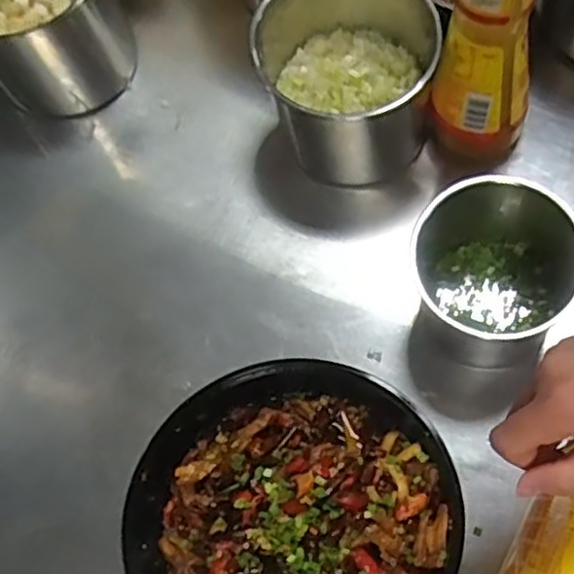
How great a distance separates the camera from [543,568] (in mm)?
398

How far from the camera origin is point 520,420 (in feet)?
1.198

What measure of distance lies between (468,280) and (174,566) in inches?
13.61

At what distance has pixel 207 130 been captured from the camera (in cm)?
74.3

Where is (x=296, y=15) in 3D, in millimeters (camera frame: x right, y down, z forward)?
(16, -234, 686)

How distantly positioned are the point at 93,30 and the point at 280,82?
0.188m

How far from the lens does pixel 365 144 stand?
25.82 inches

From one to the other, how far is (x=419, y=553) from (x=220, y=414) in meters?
0.193

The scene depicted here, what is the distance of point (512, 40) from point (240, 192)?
28.7 cm

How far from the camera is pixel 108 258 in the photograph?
914 mm

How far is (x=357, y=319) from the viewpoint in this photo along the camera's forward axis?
0.631 meters

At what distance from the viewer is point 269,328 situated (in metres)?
0.641

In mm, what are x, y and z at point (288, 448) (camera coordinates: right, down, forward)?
(2, 123, 521)

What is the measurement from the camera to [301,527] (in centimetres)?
47.4

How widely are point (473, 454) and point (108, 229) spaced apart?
529 mm

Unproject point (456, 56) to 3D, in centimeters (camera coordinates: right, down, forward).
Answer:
(14.3, -18.3, 59.9)

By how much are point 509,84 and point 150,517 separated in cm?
45.3

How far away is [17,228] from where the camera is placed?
885 mm
